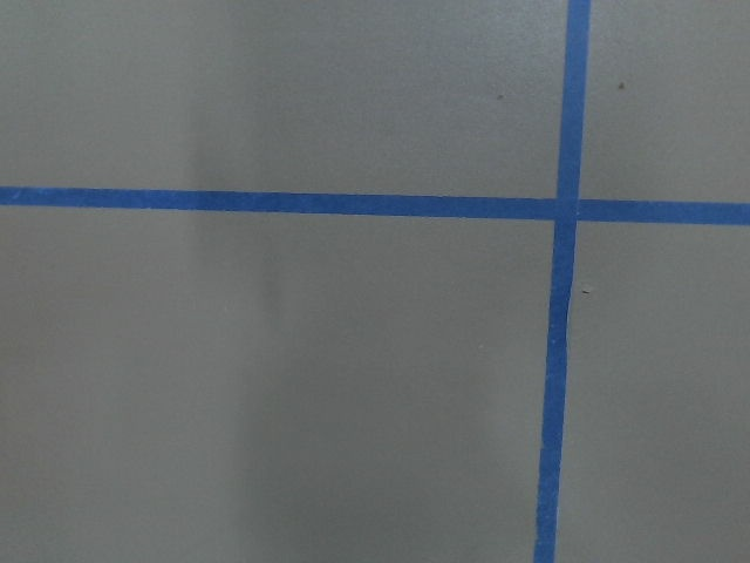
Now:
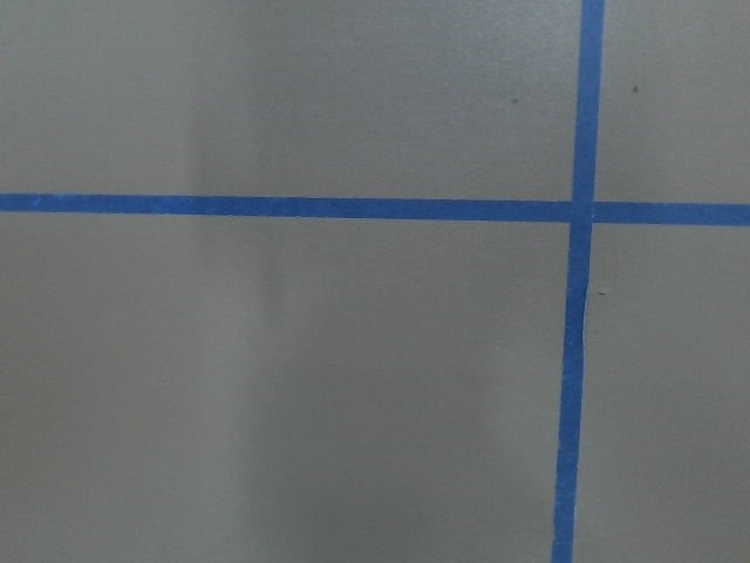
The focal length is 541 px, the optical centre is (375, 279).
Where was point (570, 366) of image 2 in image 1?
[553, 365]
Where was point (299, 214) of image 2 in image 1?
[282, 209]
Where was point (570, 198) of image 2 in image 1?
[554, 196]
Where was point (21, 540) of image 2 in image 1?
out of view
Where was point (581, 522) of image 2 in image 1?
[564, 522]
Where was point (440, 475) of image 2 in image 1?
[422, 474]
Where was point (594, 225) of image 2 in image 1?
[579, 223]
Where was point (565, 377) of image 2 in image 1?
[548, 375]
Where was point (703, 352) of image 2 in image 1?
[687, 352]
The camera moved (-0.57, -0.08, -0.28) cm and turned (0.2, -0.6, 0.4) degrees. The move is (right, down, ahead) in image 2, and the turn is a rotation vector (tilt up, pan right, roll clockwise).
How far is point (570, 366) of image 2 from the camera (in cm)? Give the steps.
Same point in image 1: (553, 365)
Lens distortion: small
With the camera's turn undone = (553, 365) rotated by (-0.2, 0.6, -0.4) degrees = (560, 366)
Parallax in x = 560 − 570 = -10 px
Pixels from centre = 560 − 375 = 185 px
Depth = (focal length × move right − pixels from centre × move ahead) / parallax = (541 × (-0.57) − 185 × (-0.28)) / (-10) = (-308.37 − (-51.8)) / (-10) = -256.57 / (-10) = 25.7 cm
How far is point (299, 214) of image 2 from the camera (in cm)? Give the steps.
Same point in image 1: (282, 209)
Lens distortion: small
With the camera's turn undone = (282, 209) rotated by (-0.2, 0.6, -0.4) degrees = (287, 212)
Parallax in x = 287 − 299 = -12 px
Pixels from centre = 287 − 375 = -88 px
Depth = (focal length × move right − pixels from centre × move ahead) / parallax = (541 × (-0.57) − (-88) × (-0.28)) / (-12) = (-308.37 − 24.64) / (-12) = -333.01 / (-12) = 27.8 cm
